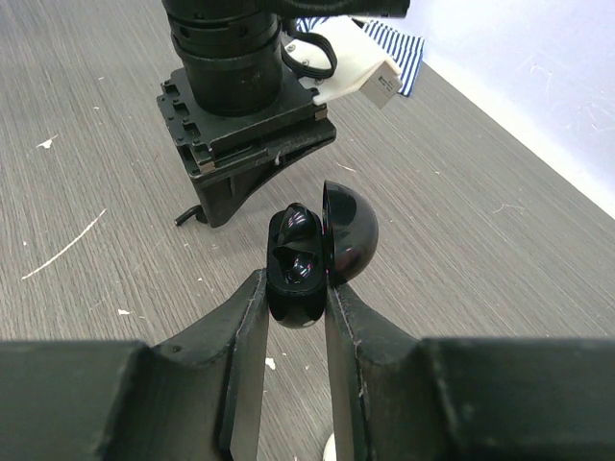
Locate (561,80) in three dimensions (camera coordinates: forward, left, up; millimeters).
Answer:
(534, -371, 221)

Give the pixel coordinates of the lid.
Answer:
(348,229)

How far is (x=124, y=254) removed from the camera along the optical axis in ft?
0.939

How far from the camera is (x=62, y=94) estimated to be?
0.383 meters

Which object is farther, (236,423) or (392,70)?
(392,70)

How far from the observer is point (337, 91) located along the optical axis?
0.763 feet

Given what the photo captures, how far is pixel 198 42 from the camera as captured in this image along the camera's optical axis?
0.183 meters

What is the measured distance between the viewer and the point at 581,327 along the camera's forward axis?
35.6 centimetres

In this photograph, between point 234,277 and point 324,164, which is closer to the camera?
point 234,277

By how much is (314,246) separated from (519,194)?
443mm

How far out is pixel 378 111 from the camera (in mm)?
520

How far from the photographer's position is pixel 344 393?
0.250 ft

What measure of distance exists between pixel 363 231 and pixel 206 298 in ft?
0.615

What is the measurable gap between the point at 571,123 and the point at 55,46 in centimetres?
68.2

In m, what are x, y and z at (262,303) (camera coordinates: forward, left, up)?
(0.118, 0.012, -0.021)

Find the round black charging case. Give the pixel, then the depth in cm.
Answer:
(293, 293), 12.1 cm

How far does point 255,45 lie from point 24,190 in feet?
0.771

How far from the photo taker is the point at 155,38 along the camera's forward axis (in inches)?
19.56

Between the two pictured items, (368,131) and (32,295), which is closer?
(32,295)
